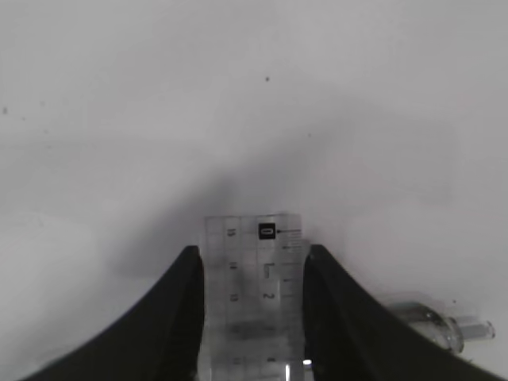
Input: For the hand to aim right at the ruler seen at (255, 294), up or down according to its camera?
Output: Down.
